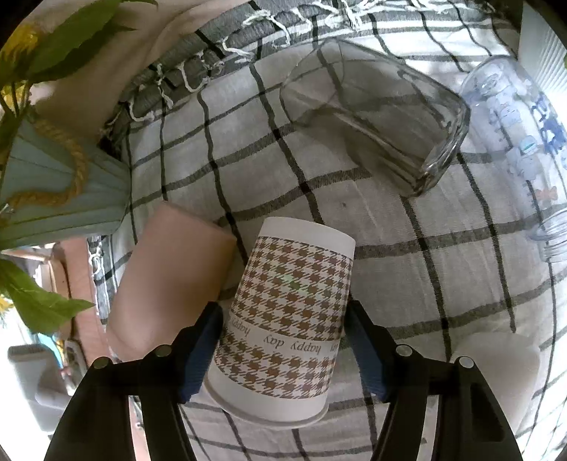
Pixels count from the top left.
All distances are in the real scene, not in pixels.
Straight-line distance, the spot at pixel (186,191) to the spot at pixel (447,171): 20.7 centimetres.
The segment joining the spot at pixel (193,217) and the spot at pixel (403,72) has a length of 14.3 centimetres.
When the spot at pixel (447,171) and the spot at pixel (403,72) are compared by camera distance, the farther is the spot at pixel (447,171).
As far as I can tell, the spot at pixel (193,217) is 12.2 centimetres from the camera.
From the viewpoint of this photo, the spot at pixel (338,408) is 12.4 centimetres away.
